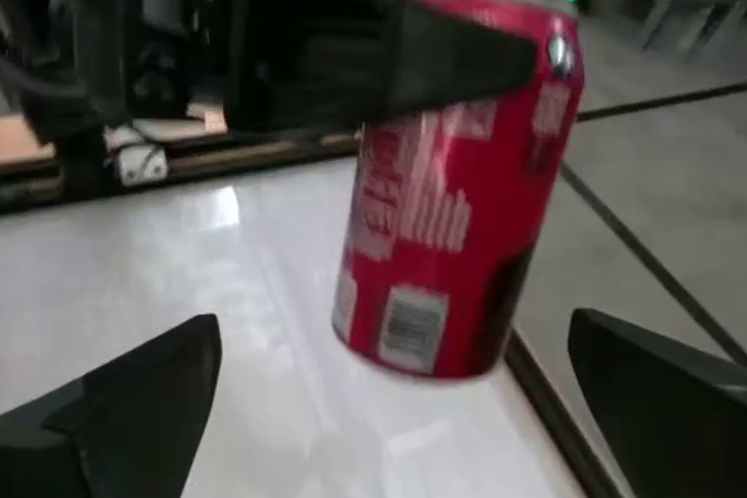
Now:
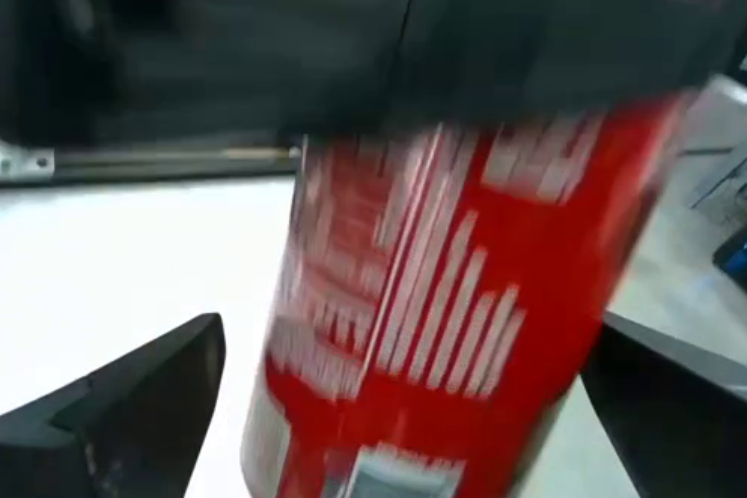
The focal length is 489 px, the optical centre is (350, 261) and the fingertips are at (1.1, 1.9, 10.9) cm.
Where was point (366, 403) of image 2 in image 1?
[395, 260]
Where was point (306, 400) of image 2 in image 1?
[364, 265]
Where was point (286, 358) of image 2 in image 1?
[355, 245]
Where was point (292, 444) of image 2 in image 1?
[358, 292]
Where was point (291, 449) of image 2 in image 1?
[357, 295]
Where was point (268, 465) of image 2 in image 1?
[346, 309]
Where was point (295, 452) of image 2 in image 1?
[359, 296]
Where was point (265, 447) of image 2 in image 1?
[344, 299]
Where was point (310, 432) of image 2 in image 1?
[366, 282]
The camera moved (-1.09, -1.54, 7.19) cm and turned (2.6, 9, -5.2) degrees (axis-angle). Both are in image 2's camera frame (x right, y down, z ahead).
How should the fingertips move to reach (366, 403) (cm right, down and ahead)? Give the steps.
In image 1: (395, 260)
Lens distortion: small
With the camera's turn undone = (395, 260) rotated by (-2.6, -9, 5.2) degrees = (317, 283)
Disparity in y = 283 - 403 = -120 px
Pixels from centre = 283 - 261 = 22 px
Depth = (focal length × move down - pixels from centre × move ahead) / disparity = (489 × (-1.54) - 22 × 7.19) / (-120) = (-753.06 - 158.18) / (-120) = -911.24 / (-120) = 7.6 cm
Right of the camera = (x - centre x) × depth / focal length = (366 - 350) × 7.6 / 489 = 0.2 cm
Down from the camera = (y - centre y) × depth / focal length = (403 - 261) × 7.6 / 489 = 2.2 cm
From the fingertips = (right, down, depth) - fingertips = (0.2, 2.2, 7.6) - (1.1, 1.9, 10.9) = (-0.9, 0.3, -3.3) cm
If I closed now, would that point be between the fingertips? maybe
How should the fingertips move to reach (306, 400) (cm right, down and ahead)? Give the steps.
In image 1: (364, 265)
Lens distortion: small
With the camera's turn undone = (364, 265) rotated by (-2.6, -9, 5.2) degrees = (285, 285)
Disparity in y = 285 - 400 = -115 px
Pixels from centre = 285 - 261 = 24 px
Depth = (focal length × move down - pixels from centre × move ahead) / disparity = (489 × (-1.54) - 24 × 7.19) / (-115) = (-753.06 - 172.56) / (-115) = -925.62 / (-115) = 8.0 cm
Right of the camera = (x - centre x) × depth / focal length = (306 - 350) × 8.0 / 489 = -0.7 cm
Down from the camera = (y - centre y) × depth / focal length = (400 - 261) × 8.0 / 489 = 2.3 cm
From the fingertips = (right, down, depth) - fingertips = (-0.7, 2.3, 8.0) - (1.1, 1.9, 10.9) = (-1.8, 0.4, -2.9) cm
If I closed now, would that point be between the fingertips? maybe
